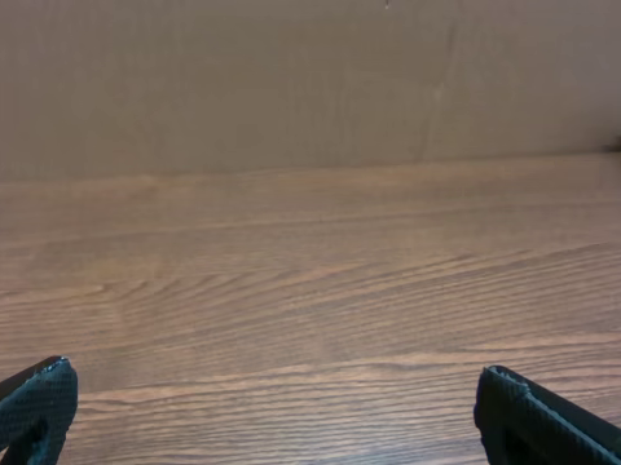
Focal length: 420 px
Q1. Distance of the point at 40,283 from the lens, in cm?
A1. ~37 centimeters

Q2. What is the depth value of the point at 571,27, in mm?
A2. ~612 millimeters

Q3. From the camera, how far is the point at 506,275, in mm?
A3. ~427 millimeters

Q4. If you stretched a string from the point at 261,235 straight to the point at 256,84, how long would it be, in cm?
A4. ~22 centimeters

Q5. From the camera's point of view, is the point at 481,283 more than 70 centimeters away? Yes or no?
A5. no

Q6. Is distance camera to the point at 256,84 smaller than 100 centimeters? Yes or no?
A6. yes

